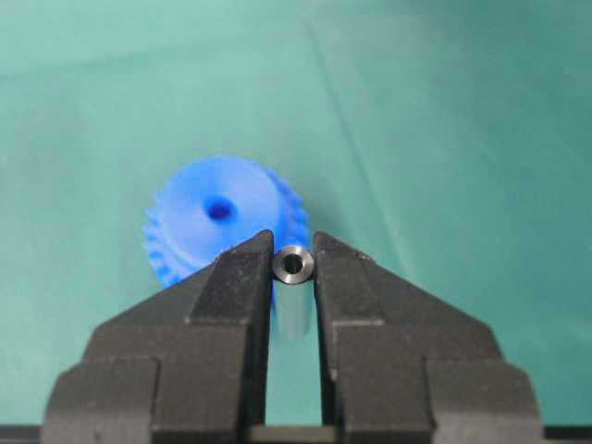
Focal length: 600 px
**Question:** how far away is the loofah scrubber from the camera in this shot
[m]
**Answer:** I can't answer that: there isn't a loofah scrubber in the photo.

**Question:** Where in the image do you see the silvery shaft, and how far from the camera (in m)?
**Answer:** column 294, row 265, 0.152 m

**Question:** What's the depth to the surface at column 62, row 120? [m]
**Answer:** 0.368 m

